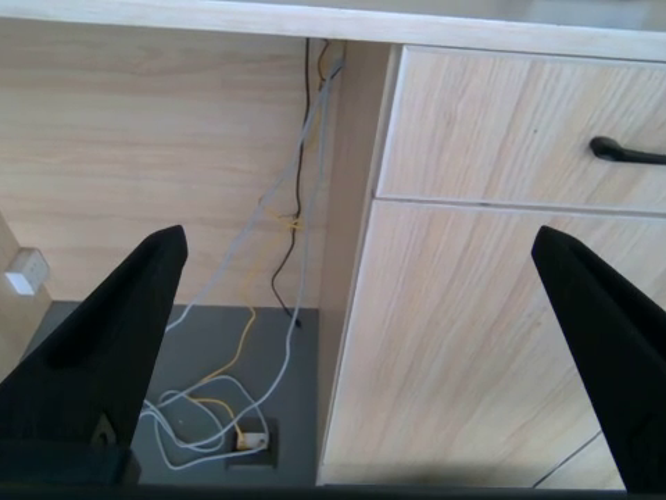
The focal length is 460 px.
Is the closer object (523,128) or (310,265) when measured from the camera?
(523,128)

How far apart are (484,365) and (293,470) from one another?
1.924ft

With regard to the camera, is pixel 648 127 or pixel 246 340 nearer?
pixel 648 127

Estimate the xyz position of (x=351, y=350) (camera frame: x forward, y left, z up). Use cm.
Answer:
(56.5, -2.4, -12.7)

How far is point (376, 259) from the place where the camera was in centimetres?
45.5

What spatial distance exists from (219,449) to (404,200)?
84.4 cm

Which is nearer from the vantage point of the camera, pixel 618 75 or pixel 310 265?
pixel 618 75

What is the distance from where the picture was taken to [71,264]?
113.0cm

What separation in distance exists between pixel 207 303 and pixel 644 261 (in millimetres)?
1020

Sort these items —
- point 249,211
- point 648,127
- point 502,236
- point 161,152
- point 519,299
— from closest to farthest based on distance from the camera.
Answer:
point 648,127, point 502,236, point 519,299, point 161,152, point 249,211

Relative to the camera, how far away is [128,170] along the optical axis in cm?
93.2

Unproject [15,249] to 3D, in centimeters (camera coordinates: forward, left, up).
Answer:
(103.6, 72.5, 0.1)

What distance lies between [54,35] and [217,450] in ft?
2.834

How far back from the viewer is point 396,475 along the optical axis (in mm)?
875

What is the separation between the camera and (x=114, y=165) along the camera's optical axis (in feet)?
3.032

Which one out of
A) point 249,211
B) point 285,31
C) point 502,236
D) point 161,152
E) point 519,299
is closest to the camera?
point 285,31

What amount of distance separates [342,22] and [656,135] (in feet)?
0.824

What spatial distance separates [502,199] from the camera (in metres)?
0.393

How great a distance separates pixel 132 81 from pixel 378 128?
2.063ft

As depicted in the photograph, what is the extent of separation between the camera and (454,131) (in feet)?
1.118

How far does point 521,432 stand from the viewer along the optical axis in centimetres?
73.6

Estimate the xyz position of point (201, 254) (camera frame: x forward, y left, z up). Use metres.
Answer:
(1.103, 0.316, -0.016)

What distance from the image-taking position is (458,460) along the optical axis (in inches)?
32.11
